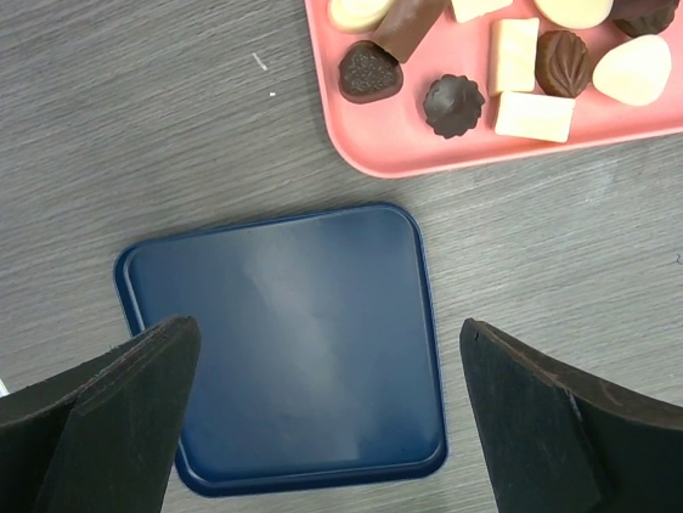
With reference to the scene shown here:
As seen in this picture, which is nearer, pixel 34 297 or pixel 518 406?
pixel 518 406

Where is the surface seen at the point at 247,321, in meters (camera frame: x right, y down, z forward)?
(-0.059, 0.041, 0.298)

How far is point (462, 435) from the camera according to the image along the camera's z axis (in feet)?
1.021

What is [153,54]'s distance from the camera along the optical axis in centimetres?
25.8

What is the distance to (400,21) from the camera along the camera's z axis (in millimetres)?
228

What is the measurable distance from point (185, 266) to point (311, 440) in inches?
5.63

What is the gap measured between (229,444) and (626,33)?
33.3cm

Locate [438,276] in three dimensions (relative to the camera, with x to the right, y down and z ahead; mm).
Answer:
(57, 12, 282)

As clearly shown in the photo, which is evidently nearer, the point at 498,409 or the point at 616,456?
the point at 616,456

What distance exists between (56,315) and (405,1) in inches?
10.95

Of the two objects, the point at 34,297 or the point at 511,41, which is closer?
the point at 511,41

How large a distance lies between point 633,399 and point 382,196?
0.201 meters

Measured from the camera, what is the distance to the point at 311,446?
320mm

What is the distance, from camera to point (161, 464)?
0.115 metres

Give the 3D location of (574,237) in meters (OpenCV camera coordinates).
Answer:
(0.132, -0.011, 0.271)

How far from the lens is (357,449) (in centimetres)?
31.8

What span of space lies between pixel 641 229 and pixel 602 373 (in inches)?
3.62

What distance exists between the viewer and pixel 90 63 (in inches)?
10.27

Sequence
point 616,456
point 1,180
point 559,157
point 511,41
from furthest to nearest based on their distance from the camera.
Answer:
point 1,180
point 559,157
point 511,41
point 616,456

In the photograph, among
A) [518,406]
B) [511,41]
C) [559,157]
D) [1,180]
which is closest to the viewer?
[518,406]

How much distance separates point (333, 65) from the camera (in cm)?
25.0

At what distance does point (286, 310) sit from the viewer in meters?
0.294

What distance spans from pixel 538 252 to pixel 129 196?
24.1 centimetres
